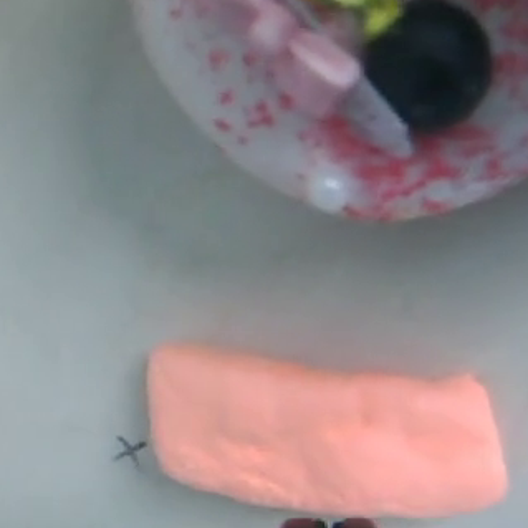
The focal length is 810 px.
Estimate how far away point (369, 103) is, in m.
0.101
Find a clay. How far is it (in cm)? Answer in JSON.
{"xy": [325, 444], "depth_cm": 16.6}
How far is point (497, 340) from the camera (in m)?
0.164
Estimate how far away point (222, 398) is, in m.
0.170
